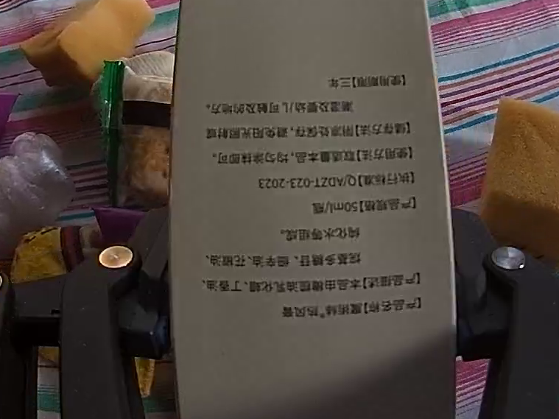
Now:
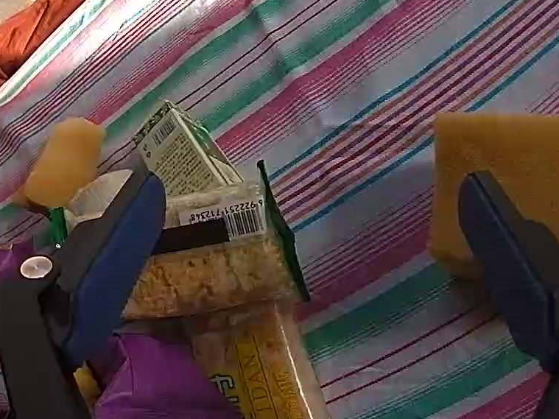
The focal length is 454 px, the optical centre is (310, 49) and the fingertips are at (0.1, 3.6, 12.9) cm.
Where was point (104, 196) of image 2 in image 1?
[162, 68]
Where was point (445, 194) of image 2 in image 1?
[502, 155]
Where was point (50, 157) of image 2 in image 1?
[98, 16]
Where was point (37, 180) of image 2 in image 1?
[78, 33]
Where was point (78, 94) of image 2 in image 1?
out of view
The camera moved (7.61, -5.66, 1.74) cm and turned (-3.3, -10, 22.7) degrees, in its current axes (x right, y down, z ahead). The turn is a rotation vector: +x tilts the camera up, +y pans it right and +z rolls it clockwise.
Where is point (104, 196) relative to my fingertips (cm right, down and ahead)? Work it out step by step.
Same point in image 1: (162, 68)
Lens distortion: too large to triangulate
Depth ≈ 20.4 cm
Right of the camera ≈ -10.4 cm
Down from the camera ≈ 7.4 cm
Offset = (right, down, depth) - fingertips = (-10.4, 7.4, 20.4) - (0.1, 3.6, 12.9) = (-10.5, 3.8, 7.5) cm
Between the fingers? no
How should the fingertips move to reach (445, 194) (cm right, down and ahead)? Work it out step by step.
Same point in image 1: (502, 155)
Lens distortion: too large to triangulate
Depth ≈ 14.6 cm
Right of the camera ≈ 4.7 cm
Down from the camera ≈ 5.0 cm
Offset = (right, down, depth) - fingertips = (4.7, 5.0, 14.6) - (0.1, 3.6, 12.9) = (4.6, 1.4, 1.7) cm
Between the fingers? maybe
